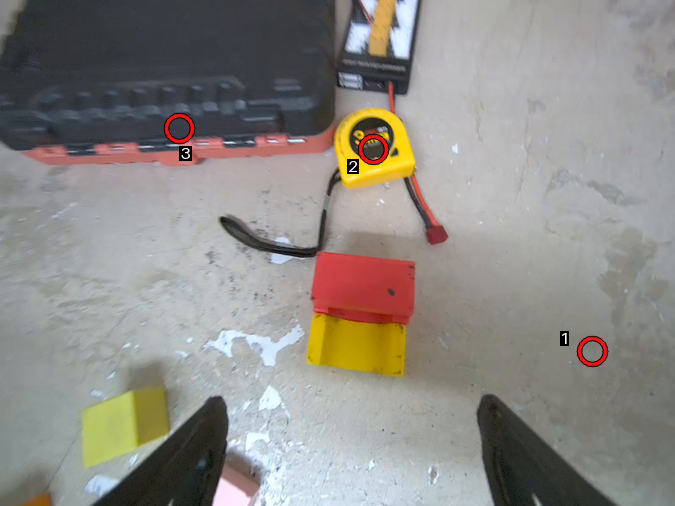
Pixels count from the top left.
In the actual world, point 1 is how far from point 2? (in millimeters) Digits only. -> 200
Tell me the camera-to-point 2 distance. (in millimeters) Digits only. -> 215
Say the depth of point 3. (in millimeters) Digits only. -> 214
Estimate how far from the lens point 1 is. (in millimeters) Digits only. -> 184
